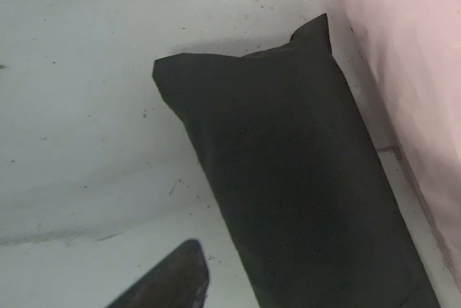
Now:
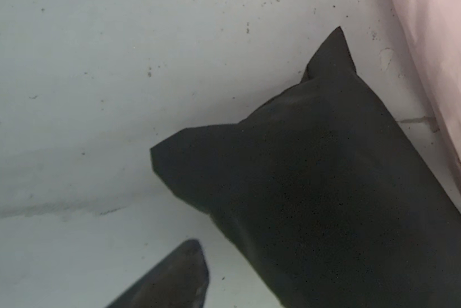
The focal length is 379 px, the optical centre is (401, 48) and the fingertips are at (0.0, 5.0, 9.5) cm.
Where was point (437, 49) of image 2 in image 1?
[395, 87]
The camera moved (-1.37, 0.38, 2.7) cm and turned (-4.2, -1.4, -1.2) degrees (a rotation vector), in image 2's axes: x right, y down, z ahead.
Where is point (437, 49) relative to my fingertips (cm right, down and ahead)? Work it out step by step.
Same point in image 1: (395, 87)
Lens distortion: small
Corrected for the turn = (395, 87) rotated by (4.2, 1.4, 1.2) degrees = (404, 59)
Parallax in x = 404 - 437 = -33 px
Pixels from centre = 404 - 401 = 3 px
Depth = (focal length * move right - pixels from centre * move ahead) / parallax = (379 * (-1.37) - 3 * 2.7) / (-33) = (-519.23 - 8.1) / (-33) = -527.33 / (-33) = 16.0 cm
Right of the camera = (x - centre x) * depth / focal length = (437 - 401) * 16.0 / 379 = 1.5 cm
Down from the camera = (y - centre y) * depth / focal length = (49 - 48) * 16.0 / 379 = 0.0 cm
Offset = (right, down, depth) - fingertips = (1.5, 0.0, 16.0) - (0.0, 5.0, 9.5) = (1.5, -5.0, 6.5) cm
Between the fingers? no
